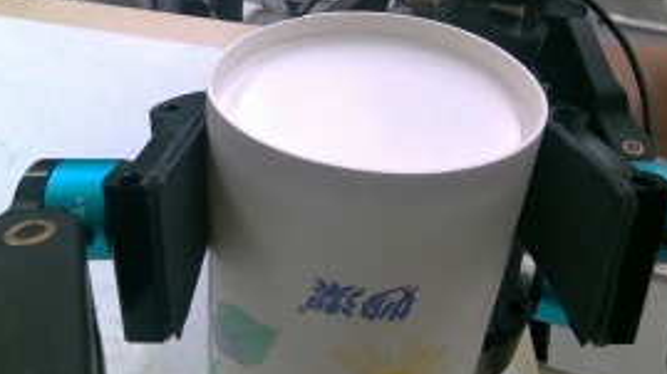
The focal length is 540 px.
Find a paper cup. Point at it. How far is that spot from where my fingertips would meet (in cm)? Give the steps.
Where the fingertips would meet: at (362, 155), depth ≈ 11.2 cm
Paper cup: at (375, 115), depth ≈ 8.8 cm
Forward = object depth − fingertip depth = 8.8 − 11.2 = -2.4 cm
Right of the fingertips ≈ 0.0 cm
Down from the fingertips ≈ -0.8 cm
Straight-line distance = √(forward² + right² + down²) = √((-2.4)² + 0.0² + (-0.8)²) = 2.5 cm
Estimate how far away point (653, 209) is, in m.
0.072
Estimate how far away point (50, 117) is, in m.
0.388
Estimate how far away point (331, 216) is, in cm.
7.6
